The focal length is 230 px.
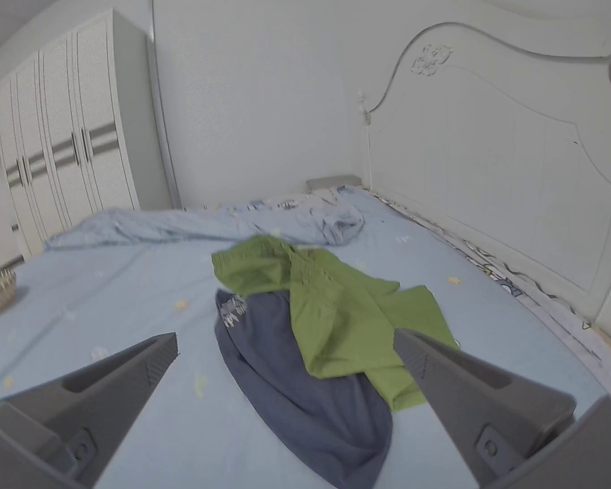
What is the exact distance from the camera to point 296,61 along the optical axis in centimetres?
153.6

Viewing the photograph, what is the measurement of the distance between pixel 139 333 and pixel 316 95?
76.18 inches

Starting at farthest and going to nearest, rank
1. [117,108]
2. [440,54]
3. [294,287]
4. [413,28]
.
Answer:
[117,108], [413,28], [440,54], [294,287]

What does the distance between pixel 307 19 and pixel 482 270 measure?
211.0 cm

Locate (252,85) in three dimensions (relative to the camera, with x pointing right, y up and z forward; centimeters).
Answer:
(-40.5, 126.9, 157.4)

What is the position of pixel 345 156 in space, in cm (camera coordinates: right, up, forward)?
(34.5, 73.5, 187.6)

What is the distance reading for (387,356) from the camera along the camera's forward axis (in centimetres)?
28.4

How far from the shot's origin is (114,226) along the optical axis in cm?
92.5

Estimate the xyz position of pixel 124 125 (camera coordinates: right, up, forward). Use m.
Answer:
(-1.192, 0.773, 1.143)

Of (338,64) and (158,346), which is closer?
(158,346)

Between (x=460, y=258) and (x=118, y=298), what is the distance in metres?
0.900

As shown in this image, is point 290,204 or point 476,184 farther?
point 290,204

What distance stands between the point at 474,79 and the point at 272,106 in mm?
1572

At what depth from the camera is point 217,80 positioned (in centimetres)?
152.1

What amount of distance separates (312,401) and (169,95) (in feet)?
7.221

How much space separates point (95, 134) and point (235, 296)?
1667mm

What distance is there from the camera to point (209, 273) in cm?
60.9

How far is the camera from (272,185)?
6.230 ft

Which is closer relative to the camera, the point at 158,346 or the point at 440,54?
the point at 158,346

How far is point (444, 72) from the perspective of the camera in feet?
1.753

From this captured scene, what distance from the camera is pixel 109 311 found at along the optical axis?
448 millimetres

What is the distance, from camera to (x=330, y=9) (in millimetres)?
1358

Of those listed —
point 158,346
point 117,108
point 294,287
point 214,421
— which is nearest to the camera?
point 158,346
